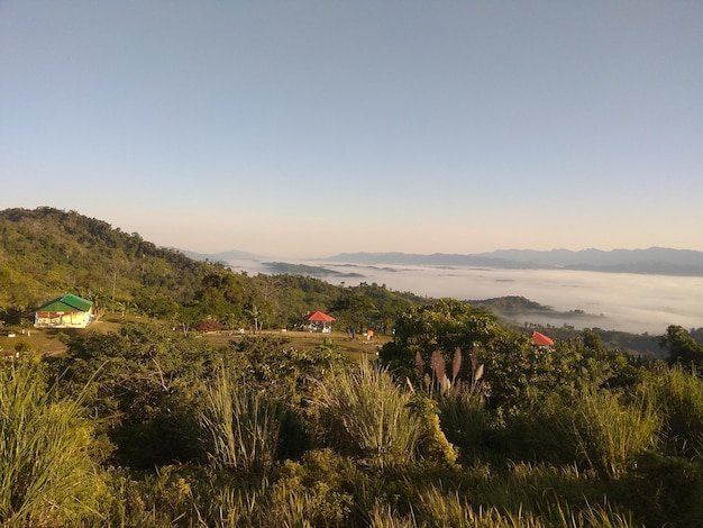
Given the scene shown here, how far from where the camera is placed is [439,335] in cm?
1087

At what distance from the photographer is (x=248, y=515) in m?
2.71

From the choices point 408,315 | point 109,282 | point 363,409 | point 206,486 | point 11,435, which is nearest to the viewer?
point 11,435

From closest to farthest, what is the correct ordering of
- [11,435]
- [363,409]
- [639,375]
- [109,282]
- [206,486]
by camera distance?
1. [11,435]
2. [206,486]
3. [363,409]
4. [639,375]
5. [109,282]

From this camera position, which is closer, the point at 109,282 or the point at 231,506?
the point at 231,506

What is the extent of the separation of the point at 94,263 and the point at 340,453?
292 feet

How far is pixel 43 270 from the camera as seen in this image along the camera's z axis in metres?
57.3

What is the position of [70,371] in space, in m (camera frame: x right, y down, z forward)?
(-4.75, 1.81, 7.20)

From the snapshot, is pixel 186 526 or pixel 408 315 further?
pixel 408 315

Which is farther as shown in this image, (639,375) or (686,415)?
(639,375)

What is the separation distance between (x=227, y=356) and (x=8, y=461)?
627 cm

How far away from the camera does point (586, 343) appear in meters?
40.8

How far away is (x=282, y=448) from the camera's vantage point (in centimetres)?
455

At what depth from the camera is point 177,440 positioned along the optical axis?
17.0 ft

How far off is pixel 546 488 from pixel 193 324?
36.6 meters

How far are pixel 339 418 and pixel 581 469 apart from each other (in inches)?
85.7

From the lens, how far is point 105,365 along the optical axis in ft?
21.4

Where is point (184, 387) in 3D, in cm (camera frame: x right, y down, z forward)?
(-237, 174, 605)

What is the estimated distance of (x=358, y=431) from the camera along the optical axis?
13.2ft

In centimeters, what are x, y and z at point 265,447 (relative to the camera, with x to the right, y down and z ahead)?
(-83, 177, 411)

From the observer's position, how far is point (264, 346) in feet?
32.3

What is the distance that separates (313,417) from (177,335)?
483cm

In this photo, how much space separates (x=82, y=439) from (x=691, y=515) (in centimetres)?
395
